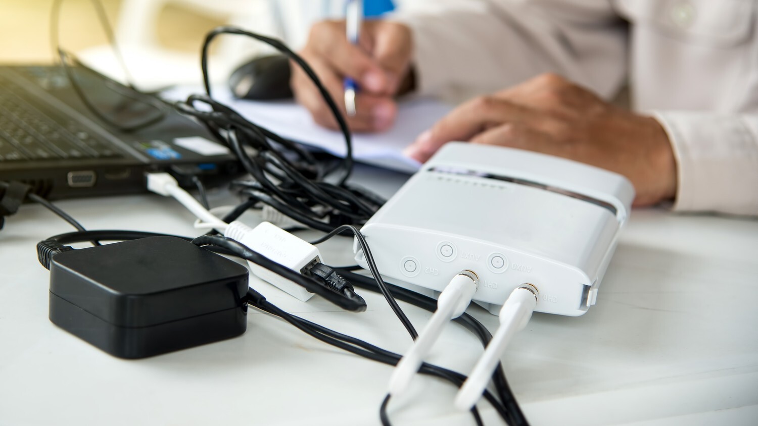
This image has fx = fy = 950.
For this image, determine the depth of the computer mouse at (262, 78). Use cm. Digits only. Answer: 101.5
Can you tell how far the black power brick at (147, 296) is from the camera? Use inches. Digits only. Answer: 18.4
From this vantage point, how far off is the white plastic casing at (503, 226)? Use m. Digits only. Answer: 0.552
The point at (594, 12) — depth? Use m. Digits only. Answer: 1.164
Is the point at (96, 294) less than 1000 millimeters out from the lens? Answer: yes
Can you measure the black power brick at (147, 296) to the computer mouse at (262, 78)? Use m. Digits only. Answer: 0.579
